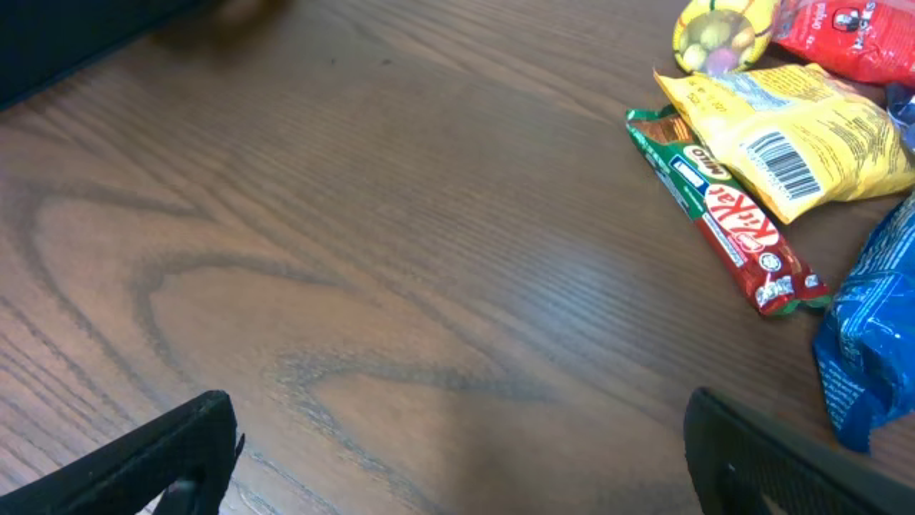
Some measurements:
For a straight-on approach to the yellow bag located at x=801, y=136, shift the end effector 16.9 centimetres right and 3.1 centimetres up.
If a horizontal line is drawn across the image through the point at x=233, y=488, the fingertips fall above it.
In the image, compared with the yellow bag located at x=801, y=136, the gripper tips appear lower.
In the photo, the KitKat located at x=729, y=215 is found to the right of the gripper.
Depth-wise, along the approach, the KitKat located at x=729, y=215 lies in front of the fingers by 14.2 centimetres.
